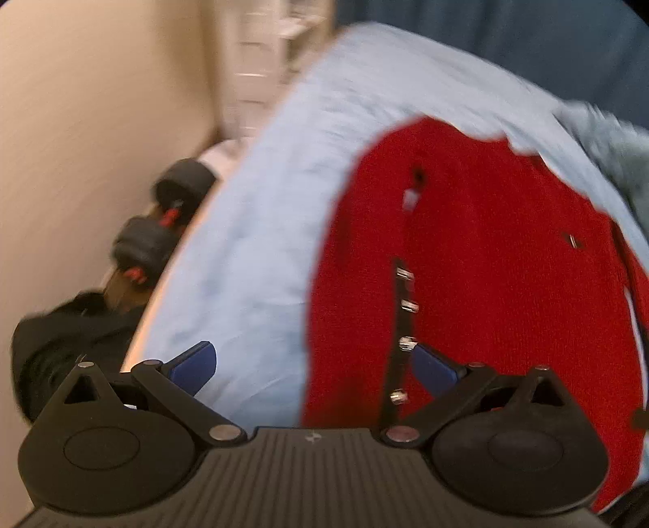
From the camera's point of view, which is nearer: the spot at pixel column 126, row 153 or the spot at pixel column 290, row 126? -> the spot at pixel column 290, row 126
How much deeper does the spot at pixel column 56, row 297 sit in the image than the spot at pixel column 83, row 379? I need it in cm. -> 42.2 cm
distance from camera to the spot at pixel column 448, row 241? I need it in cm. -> 29.5 cm
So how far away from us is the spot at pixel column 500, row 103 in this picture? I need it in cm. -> 62.7 cm
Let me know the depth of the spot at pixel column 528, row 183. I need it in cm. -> 38.1 cm
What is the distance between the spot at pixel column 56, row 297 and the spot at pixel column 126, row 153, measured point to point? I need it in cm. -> 38.8 cm
